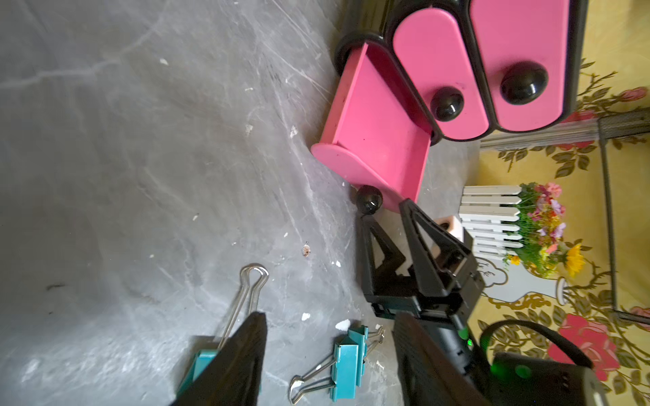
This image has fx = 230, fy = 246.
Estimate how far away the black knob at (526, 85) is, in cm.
17.2
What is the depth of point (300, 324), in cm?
21.2
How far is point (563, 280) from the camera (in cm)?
58.2
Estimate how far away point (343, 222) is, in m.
0.258
